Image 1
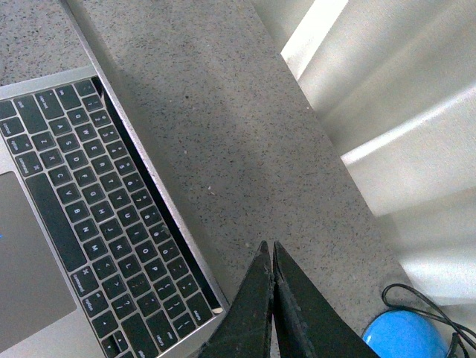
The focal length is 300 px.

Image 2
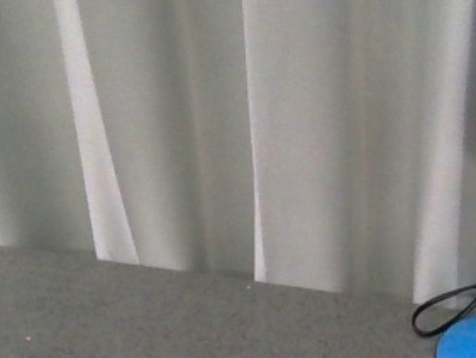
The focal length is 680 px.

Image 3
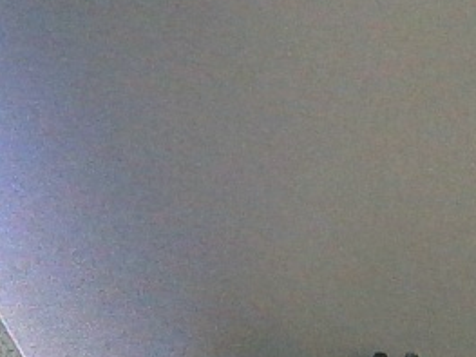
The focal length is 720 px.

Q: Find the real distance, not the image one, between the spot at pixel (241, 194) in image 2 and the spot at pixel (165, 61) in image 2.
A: ~0.146m
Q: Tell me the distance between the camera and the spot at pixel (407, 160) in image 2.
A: ~0.607m
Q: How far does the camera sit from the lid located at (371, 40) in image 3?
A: ~0.127m
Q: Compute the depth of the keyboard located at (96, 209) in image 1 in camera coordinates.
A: ~0.274m
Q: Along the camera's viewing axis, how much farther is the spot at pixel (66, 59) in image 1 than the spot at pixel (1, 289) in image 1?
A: ~0.086m
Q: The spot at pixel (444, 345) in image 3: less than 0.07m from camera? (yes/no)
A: no
